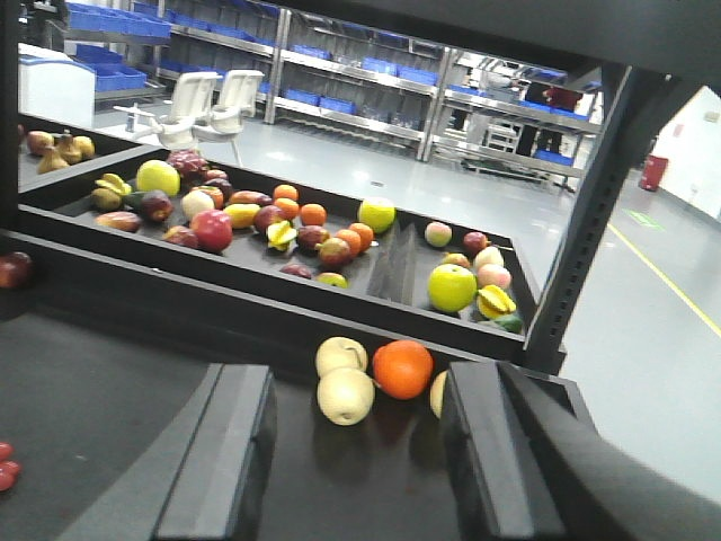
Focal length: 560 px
Is the point at (690, 416) further back in the scene than the point at (513, 420)?
a. No
b. Yes

b.

Quick check: how far is the point at (633, 19) from the point at (504, 512)?
a. 60 cm
b. 43 cm
c. 120 cm
d. 85 cm

b.

What's the camera depth reading for the point at (96, 231)?
a. 59 cm
b. 108 cm

b.

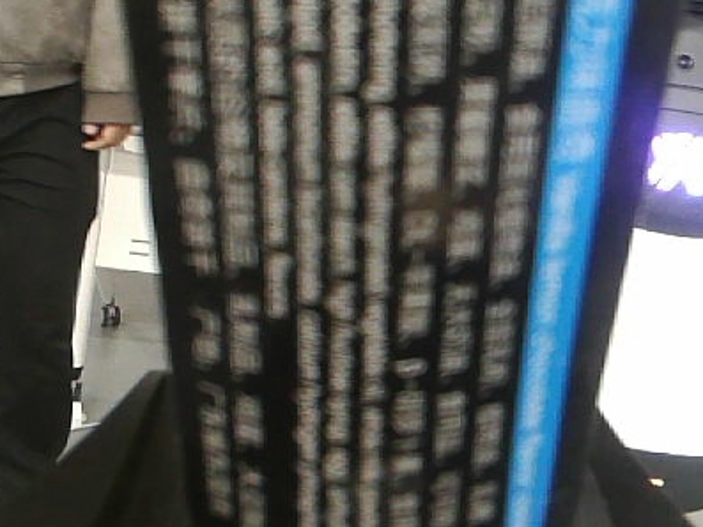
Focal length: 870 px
Is the point at (89, 152) further back in the scene than the point at (556, 145)?
a. No
b. Yes

b.

Quick check: how far is the point at (556, 145) from the point at (22, 52)?
a. 227 cm
b. 73 cm
c. 129 cm
d. 41 cm

c.

What's the camera depth reading for the point at (64, 39)?
a. 233 cm
b. 429 cm
c. 126 cm

c.

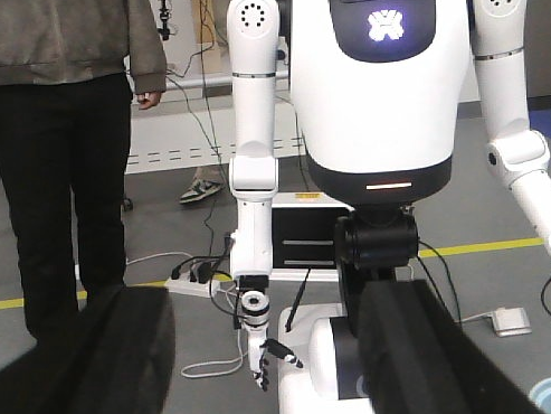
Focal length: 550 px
Is the point at (162, 130) further back in the scene than the point at (398, 8)?
a. Yes
b. No

a.

Quick check: how far is the point at (448, 288) from the point at (162, 130)?
a. 63 cm
b. 136 cm
c. 29 cm

b.

What's the camera depth reading for the point at (98, 250)?
a. 391 cm
b. 187 cm
c. 270 cm

b.

